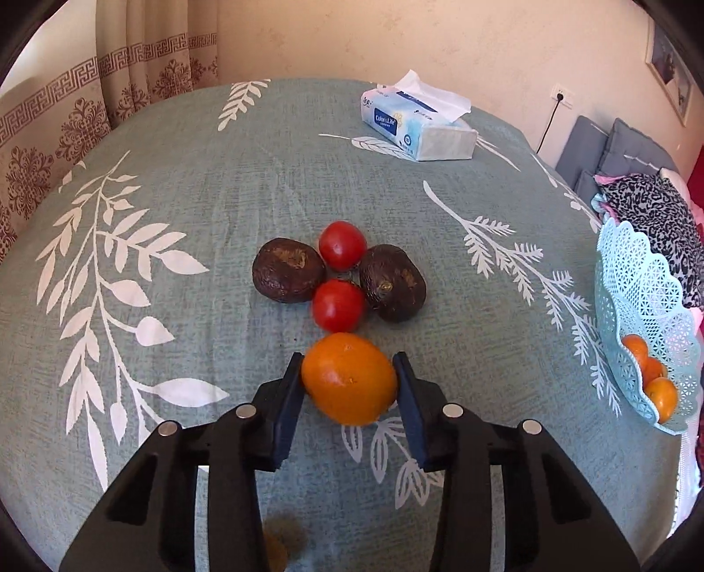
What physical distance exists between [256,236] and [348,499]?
163 millimetres

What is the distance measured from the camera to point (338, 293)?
0.129 m

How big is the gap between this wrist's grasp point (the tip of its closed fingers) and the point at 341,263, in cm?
5.3

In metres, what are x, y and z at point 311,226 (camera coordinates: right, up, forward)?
(-0.026, 0.044, 0.183)

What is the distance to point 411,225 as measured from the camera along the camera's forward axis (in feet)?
0.640

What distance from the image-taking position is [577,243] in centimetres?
22.5

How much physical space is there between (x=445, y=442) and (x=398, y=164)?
24.1cm

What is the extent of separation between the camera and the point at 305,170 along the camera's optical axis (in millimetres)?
218

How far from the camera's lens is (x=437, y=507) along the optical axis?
0.301ft

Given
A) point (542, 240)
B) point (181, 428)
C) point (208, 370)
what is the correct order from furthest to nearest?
1. point (542, 240)
2. point (208, 370)
3. point (181, 428)

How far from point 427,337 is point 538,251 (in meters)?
0.158

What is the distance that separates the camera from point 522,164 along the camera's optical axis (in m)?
0.316

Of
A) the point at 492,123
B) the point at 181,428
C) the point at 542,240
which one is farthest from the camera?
the point at 492,123

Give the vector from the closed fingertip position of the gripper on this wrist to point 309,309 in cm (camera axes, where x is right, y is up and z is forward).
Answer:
(-2.1, 2.5, 1.7)

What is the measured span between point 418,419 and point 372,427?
4.6 cm

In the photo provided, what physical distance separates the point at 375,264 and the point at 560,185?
39.7cm

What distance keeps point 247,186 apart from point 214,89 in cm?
31.4

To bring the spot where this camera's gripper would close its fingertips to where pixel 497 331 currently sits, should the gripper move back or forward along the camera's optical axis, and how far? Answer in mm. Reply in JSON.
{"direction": "forward", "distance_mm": 20}

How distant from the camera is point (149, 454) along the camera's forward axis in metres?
0.050

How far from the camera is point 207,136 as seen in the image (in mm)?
254

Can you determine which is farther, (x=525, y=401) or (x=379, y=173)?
(x=379, y=173)

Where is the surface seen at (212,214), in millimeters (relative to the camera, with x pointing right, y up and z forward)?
(-102, 56, 179)

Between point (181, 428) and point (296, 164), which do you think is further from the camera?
point (296, 164)

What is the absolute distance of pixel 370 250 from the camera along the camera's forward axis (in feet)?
0.463

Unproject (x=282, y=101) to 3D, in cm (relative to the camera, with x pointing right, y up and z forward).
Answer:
(-9.4, 26.8, 30.8)

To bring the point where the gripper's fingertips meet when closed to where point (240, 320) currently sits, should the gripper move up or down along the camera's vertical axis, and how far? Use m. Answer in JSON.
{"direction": "up", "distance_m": 0.018}
